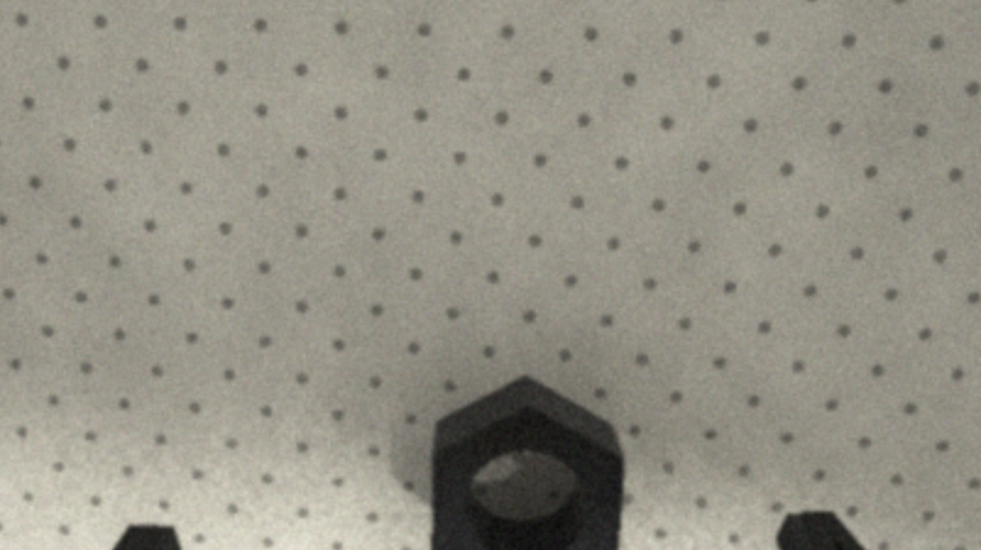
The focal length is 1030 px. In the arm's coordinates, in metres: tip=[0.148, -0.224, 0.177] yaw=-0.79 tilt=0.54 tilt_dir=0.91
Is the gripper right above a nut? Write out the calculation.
Nut: at (536, 541)
Where the gripper would land: (480, 361)
Error right in the picture ≈ 0.011 m
Error up in the picture ≈ -0.037 m
Picture right, in the arm's axes = (cos(yaw), sin(yaw)) = (cos(-0.79), sin(-0.79)) = (0.704, -0.710)
Picture up, in the arm's axes = (-sin(yaw), cos(yaw)) = (0.710, 0.704)
Move = error right * picture right + error up * picture up = 0.011 * (0.704, -0.710) + (-0.037) * (0.710, 0.704) = (-0.019, -0.034) m
New position = tip + move = (0.148, -0.224) + (-0.019, -0.034) = (0.129, -0.258) m
Length of the move = sqrt((-0.019)^2 + (-0.034)^2) = 0.039 m
Lined up (within 0.02 m)? 0.039 >= 0.02, so no
